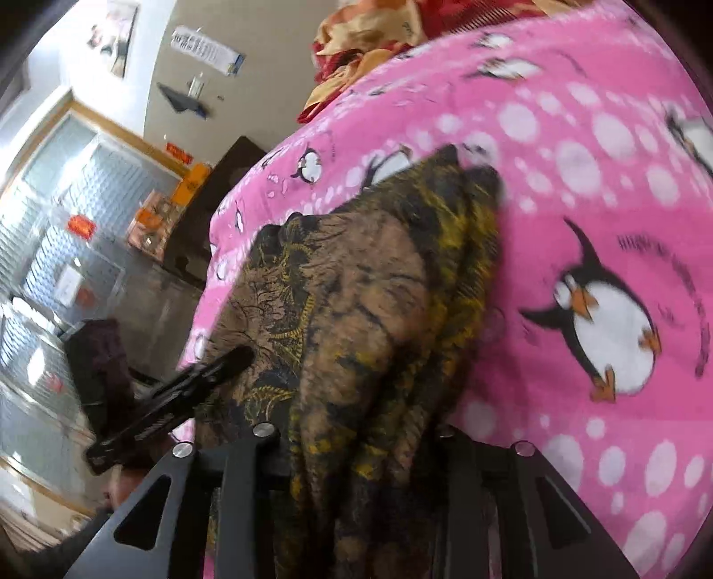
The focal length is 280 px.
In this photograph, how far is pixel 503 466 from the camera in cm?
6.3

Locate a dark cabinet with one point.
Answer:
[210, 209]

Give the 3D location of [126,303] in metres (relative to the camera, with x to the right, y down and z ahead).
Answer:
(-1.830, -0.029, 1.655)

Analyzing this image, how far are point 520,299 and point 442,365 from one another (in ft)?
0.12

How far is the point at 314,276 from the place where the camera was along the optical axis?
149 millimetres

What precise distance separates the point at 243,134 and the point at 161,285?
1.35m

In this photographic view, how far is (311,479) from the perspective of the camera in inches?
2.99

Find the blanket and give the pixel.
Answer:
(579,178)

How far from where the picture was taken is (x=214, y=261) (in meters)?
0.50

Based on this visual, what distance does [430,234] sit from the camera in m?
0.10

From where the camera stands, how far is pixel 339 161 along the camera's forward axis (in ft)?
0.64

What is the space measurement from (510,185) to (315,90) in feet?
1.57

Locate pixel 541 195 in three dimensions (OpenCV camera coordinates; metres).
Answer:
(0.073, -0.043, 0.081)

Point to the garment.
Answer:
[357, 290]

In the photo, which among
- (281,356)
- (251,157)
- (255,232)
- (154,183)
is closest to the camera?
(281,356)

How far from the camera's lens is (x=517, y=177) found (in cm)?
8.8

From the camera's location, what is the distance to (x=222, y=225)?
17.47 inches

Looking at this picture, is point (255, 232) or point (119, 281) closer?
point (255, 232)

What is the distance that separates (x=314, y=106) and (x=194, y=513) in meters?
0.51

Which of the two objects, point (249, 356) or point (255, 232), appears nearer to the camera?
point (249, 356)
